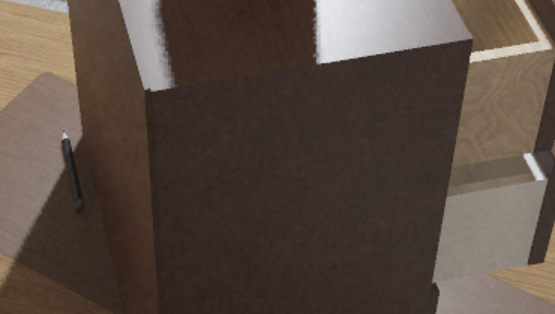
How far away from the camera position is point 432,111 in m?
0.84

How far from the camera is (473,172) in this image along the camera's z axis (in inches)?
41.43

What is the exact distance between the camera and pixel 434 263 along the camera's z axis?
0.95 m

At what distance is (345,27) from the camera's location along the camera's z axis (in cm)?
81.0
